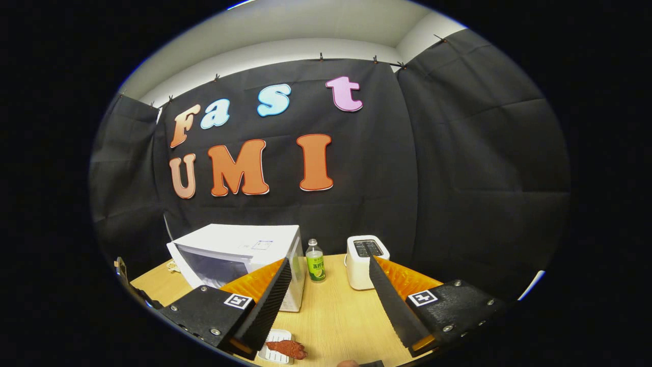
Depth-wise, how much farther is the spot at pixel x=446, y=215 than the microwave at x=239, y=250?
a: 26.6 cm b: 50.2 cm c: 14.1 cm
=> a
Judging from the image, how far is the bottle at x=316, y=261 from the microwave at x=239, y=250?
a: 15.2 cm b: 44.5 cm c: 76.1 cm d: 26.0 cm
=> d
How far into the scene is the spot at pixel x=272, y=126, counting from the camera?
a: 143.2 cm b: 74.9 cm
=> b
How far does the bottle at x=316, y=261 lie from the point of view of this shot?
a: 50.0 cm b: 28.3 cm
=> a
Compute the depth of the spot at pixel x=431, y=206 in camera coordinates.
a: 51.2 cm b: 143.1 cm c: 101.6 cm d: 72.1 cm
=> d
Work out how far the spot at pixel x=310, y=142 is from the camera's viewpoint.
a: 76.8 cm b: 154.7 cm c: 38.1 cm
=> a
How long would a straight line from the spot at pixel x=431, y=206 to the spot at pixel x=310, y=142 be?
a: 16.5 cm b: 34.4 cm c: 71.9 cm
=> c
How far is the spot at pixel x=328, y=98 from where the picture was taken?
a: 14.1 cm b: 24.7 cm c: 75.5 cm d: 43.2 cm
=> c
